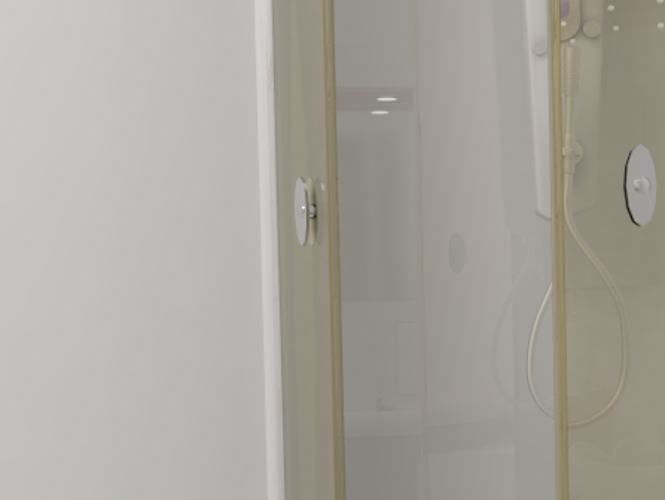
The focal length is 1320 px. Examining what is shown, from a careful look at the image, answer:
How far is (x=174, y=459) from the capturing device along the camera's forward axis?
8.55 feet

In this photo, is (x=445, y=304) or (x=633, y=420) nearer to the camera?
(x=633, y=420)

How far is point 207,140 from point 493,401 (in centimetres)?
76

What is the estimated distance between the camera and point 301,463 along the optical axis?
2.15m

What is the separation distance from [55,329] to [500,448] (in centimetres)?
90

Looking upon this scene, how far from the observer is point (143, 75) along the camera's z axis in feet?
8.67

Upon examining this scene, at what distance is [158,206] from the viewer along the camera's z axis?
2.63 meters

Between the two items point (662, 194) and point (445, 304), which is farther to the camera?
point (445, 304)

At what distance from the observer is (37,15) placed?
264 centimetres

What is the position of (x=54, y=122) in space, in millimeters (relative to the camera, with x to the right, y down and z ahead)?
(-528, -239, 2630)

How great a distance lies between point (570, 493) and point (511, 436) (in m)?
0.85

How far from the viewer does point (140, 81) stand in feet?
8.67

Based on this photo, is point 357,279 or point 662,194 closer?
point 662,194

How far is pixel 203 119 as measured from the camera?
8.68ft

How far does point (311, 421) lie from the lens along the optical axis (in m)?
2.11

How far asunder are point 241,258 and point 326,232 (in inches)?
23.3

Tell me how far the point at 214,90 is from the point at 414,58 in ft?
1.29

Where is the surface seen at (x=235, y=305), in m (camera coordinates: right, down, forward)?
(-0.19, 0.11, 2.63)

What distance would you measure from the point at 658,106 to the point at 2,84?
1369 millimetres

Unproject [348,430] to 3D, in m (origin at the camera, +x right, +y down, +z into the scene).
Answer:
(0.03, 0.36, 2.60)

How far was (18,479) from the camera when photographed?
2589 millimetres
